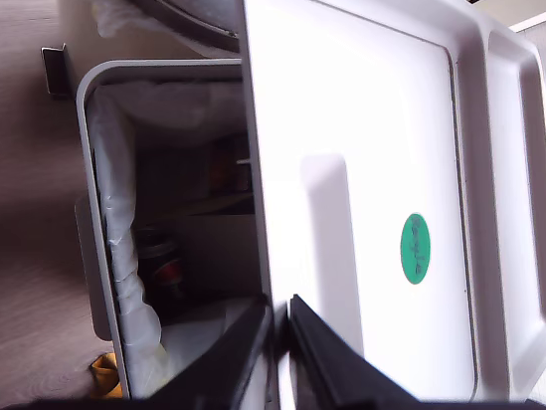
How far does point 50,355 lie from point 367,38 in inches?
34.88

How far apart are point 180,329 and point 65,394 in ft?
2.037

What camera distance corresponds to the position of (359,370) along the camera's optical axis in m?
0.087

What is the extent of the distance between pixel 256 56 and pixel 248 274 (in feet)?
1.394

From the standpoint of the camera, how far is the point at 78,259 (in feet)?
2.908

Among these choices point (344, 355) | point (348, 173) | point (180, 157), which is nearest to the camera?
point (344, 355)

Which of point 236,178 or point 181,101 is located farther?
point 236,178

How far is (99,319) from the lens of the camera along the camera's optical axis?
0.299 metres

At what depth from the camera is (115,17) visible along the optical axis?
1.050 feet

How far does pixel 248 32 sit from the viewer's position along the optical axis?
12.4 cm

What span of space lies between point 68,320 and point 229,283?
1.635ft

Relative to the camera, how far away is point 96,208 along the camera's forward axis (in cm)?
26.6

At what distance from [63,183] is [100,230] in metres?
0.679

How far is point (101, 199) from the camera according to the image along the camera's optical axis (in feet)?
0.881

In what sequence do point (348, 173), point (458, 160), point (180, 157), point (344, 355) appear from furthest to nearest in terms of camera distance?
point (180, 157) → point (458, 160) → point (348, 173) → point (344, 355)

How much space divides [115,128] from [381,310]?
200 millimetres

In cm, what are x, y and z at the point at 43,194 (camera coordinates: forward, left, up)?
(85.6, 43.3, 2.0)

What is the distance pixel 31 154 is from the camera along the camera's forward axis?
33.23 inches

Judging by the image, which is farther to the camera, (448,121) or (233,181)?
(233,181)

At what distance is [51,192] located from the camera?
33.97 inches

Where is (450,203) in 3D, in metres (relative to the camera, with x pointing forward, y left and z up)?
(0.261, -0.102, 0.001)

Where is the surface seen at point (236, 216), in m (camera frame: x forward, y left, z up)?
(0.505, 0.041, -0.013)

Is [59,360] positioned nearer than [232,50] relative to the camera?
No
